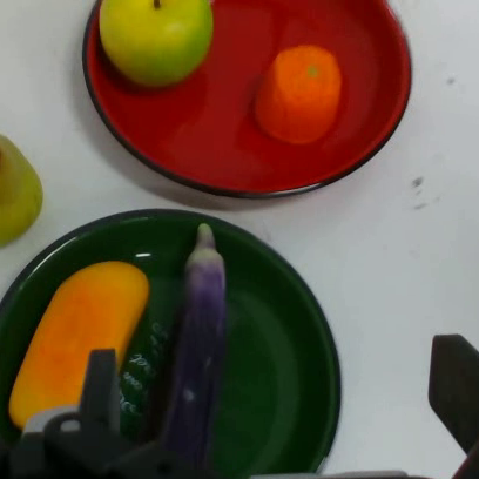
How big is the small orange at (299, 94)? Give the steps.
Physical span ≈ 6.6 cm
Edge pixels: (284, 139), (316, 46)
Apparent span = √((316 - 284)² + (139 - 46)²) = 98 px
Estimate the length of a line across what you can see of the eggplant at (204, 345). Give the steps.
Physical span ≈ 3.2 cm
Edge pixels: (175, 341), (225, 349)
Apparent span = √((225 - 175)² + (349 - 341)²) = 51 px
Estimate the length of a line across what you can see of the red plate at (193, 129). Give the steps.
Physical span ≈ 22.1 cm
Edge pixels: (93, 98), (406, 98)
Apparent span = 406 - 93 = 313 px
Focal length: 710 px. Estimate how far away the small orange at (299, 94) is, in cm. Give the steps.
Depth = focal length × physical span / apparent span = 710 × 6.6 / 98 = 47.8 cm
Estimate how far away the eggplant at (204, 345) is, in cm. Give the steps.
Depth = focal length × physical span / apparent span = 710 × 3.2 / 51 = 44.5 cm
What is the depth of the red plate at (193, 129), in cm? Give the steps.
Depth = focal length × physical span / apparent span = 710 × 22.1 / 313 = 50.1 cm
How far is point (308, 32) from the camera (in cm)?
56.4
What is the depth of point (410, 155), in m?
0.530
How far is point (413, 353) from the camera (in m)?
0.477
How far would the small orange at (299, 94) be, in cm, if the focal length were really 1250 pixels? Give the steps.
Depth = focal length × physical span / apparent span = 1250 × 6.6 / 98 = 84.2 cm
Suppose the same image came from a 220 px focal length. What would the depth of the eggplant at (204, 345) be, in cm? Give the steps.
Depth = focal length × physical span / apparent span = 220 × 3.2 / 51 = 13.8 cm
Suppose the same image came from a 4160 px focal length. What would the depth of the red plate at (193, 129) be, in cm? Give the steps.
Depth = focal length × physical span / apparent span = 4160 × 22.1 / 313 = 293.7 cm
